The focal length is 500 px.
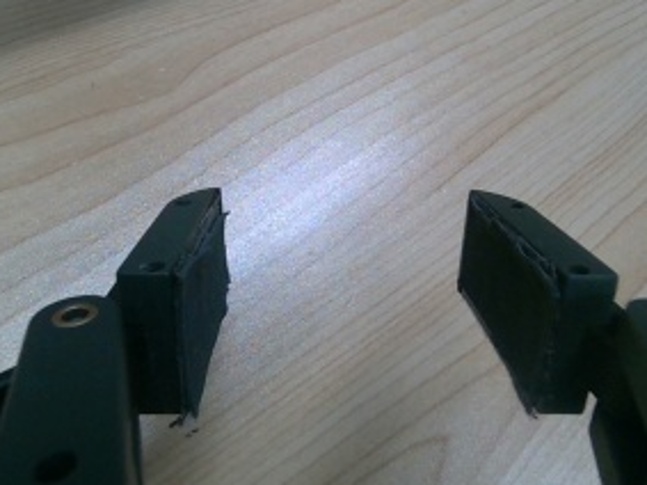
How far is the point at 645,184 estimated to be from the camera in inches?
7.21

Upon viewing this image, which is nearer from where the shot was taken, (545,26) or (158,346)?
(158,346)

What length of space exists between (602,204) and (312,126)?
105 mm

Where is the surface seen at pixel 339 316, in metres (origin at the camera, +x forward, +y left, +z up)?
(0.132, -0.004, -0.020)

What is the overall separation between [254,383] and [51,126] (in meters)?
0.09

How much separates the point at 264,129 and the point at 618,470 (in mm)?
118

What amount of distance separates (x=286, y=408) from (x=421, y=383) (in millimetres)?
36

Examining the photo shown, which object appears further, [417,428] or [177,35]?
[177,35]

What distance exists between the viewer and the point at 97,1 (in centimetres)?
15.0

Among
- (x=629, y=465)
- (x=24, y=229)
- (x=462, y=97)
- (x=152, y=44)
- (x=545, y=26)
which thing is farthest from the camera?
(x=545, y=26)

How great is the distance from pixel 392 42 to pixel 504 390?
0.399ft

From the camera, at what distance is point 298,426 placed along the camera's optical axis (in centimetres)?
11.8

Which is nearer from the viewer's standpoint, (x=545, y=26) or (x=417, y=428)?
(x=417, y=428)

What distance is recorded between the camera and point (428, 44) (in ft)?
0.60

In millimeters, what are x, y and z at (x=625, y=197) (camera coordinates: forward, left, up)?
(177, -107, 16)

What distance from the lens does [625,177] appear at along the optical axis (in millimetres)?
182

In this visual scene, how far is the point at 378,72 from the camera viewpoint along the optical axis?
170mm

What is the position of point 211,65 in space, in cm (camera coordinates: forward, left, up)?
(15.2, 3.5, 5.5)

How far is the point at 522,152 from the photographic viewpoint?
0.17 m

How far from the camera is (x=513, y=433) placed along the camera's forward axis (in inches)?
5.18

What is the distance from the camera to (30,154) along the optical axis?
0.13 m

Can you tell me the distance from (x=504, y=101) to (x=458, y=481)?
12.8cm

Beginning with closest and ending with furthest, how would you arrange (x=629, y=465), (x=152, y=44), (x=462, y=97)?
(x=629, y=465), (x=152, y=44), (x=462, y=97)
